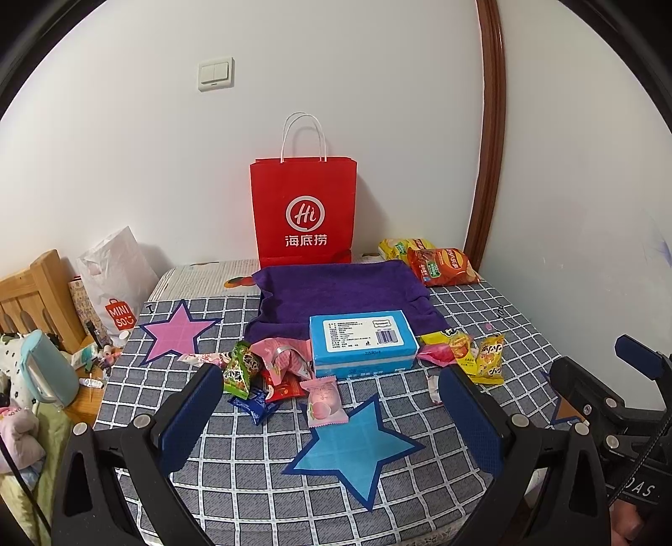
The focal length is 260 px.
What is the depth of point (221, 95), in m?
0.439
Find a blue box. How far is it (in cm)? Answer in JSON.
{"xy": [358, 344], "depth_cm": 36.0}
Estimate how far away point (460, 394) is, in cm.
8.5
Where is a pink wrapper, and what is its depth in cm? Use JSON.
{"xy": [325, 406], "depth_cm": 31.7}
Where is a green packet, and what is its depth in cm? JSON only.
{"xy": [243, 366], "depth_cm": 33.0}
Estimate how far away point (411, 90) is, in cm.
50.9
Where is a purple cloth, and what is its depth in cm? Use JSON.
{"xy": [295, 292], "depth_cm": 54.8}
